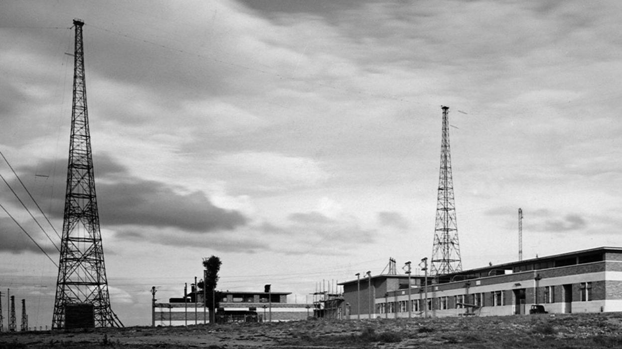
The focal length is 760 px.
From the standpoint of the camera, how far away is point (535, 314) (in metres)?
75.2

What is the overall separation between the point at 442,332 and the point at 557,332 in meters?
8.34

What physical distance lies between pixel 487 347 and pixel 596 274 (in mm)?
37850

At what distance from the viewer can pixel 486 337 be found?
5312 centimetres

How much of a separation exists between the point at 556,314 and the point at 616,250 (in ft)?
38.7

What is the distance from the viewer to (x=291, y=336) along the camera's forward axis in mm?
60812

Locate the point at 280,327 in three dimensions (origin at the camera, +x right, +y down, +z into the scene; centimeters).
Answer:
(-287, 1434, 7131)

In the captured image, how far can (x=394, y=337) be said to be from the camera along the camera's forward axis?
179ft

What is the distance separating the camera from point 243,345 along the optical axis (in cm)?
5200

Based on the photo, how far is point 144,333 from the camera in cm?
6756

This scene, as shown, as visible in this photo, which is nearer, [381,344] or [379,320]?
[381,344]

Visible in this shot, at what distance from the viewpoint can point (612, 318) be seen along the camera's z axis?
6172cm

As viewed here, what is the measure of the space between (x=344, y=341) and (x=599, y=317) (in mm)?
23412

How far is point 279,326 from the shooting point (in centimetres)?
7312

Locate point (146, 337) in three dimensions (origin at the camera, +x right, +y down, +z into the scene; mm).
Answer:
(-13524, 13381, 62469)

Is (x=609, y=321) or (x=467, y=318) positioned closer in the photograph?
(x=609, y=321)

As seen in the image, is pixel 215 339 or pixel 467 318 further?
pixel 467 318

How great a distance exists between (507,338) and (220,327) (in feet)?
111

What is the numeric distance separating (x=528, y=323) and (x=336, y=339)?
54.3 feet

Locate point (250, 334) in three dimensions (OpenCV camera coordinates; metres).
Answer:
(-5.10, 13.58, 64.56)

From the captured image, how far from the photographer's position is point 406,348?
48.7 m
